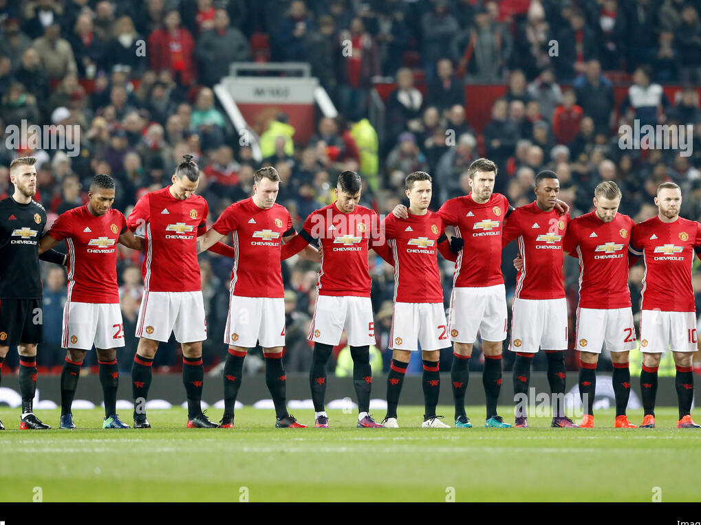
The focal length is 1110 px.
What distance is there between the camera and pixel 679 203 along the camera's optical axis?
11.7 m

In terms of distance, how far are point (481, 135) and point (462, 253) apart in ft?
32.5

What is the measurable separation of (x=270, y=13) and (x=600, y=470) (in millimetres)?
15872

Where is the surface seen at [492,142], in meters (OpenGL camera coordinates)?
(2.54, 2.14, -19.78)

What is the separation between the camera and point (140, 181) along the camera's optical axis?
1757 cm

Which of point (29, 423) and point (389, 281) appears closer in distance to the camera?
point (29, 423)

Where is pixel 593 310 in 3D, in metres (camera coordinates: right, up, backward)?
(2.51, -0.50, -11.48)

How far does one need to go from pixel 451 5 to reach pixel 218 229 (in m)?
13.2

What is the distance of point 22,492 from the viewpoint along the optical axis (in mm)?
7077

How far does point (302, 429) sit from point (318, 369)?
62 cm

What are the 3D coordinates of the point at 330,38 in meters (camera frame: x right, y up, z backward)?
(-0.38, 4.28, -21.16)

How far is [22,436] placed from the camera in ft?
32.4

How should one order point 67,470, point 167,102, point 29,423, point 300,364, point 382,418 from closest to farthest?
point 67,470, point 29,423, point 382,418, point 300,364, point 167,102

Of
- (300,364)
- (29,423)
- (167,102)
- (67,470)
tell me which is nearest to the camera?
(67,470)

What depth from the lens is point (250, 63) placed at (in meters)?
21.6

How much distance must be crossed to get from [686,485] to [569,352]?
9.92 metres

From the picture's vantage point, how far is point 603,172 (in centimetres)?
1929

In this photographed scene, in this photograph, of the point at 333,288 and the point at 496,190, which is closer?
the point at 333,288

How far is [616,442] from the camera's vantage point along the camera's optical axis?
9485 mm

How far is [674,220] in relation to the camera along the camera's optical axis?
11.7 meters

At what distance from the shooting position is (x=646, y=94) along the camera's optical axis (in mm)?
20880

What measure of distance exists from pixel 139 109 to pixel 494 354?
10082 millimetres

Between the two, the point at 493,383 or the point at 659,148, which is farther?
the point at 659,148
